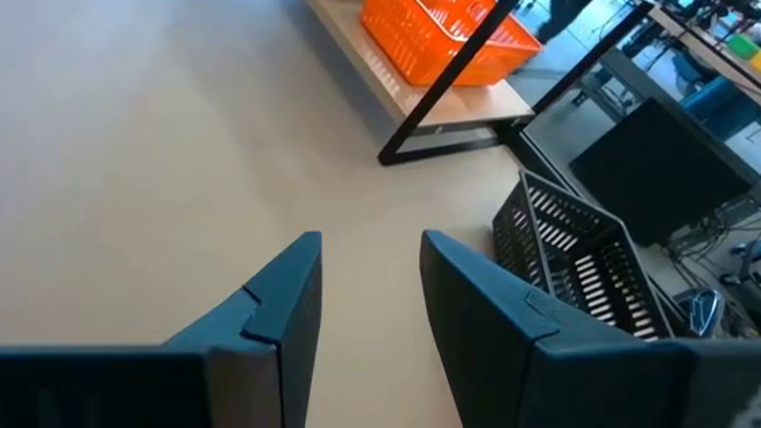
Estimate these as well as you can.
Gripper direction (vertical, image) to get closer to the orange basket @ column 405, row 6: up.
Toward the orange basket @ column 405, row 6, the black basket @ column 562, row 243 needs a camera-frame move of 0.142 m left, 0.188 m up and 0.042 m back.
